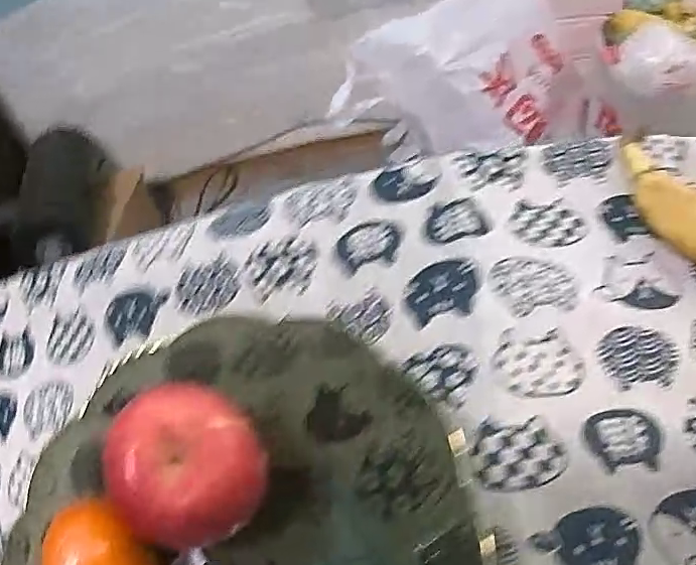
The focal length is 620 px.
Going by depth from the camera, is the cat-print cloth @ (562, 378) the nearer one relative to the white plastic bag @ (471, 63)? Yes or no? yes
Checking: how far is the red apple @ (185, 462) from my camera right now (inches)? It's about 9.4 in away.
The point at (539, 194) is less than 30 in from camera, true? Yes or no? yes
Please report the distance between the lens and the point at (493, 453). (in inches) The depth is 9.7 in.
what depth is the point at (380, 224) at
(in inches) Estimated at 13.6 in.
